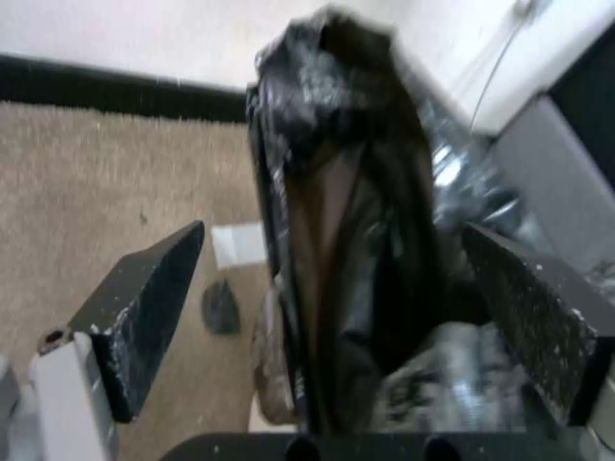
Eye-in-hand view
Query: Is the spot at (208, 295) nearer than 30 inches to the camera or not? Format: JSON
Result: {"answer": true}
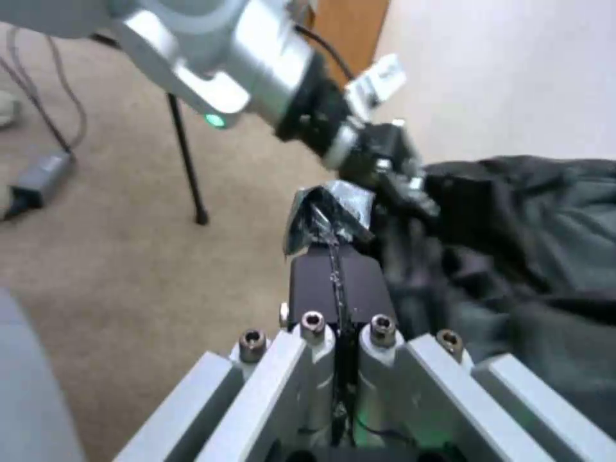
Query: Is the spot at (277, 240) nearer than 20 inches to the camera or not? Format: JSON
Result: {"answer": false}
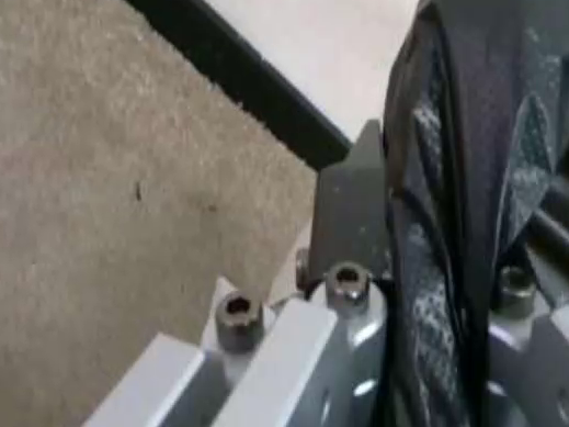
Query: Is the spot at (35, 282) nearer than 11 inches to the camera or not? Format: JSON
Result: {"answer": false}
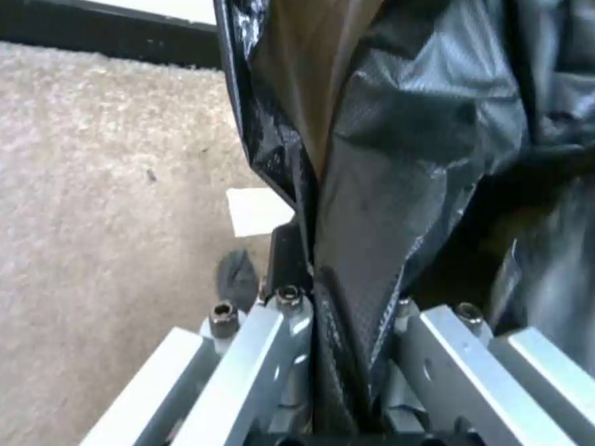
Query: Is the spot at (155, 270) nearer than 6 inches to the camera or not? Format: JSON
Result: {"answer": false}
